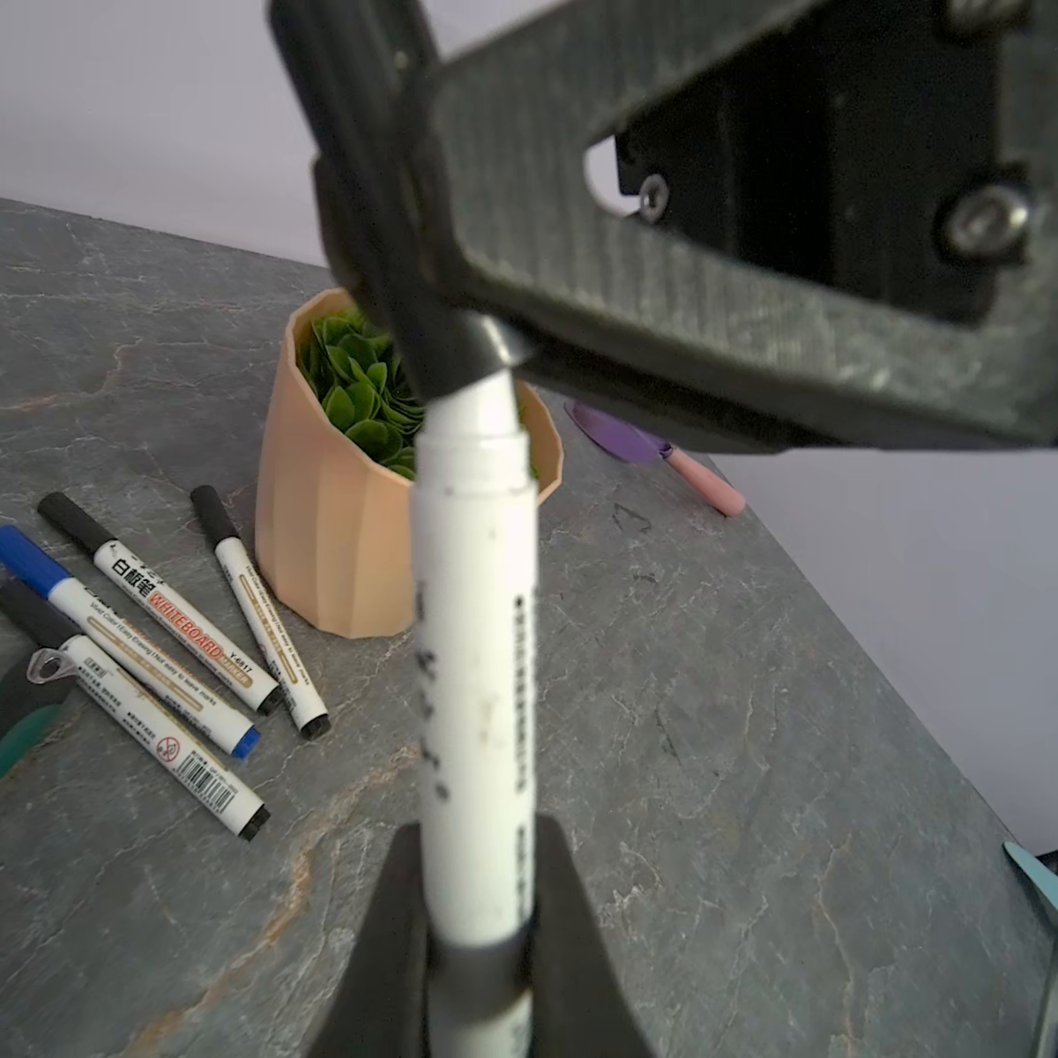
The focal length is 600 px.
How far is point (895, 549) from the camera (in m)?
0.611
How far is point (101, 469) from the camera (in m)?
0.305
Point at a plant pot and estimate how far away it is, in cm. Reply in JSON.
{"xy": [331, 541], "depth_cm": 25.0}
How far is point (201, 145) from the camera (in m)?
0.449
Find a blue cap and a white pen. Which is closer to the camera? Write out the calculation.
Blue cap: pixel (14, 548), depth ≈ 25.0 cm
White pen: pixel (249, 589), depth ≈ 29.1 cm
Depths: 25.0 < 29.1
Closer: blue cap
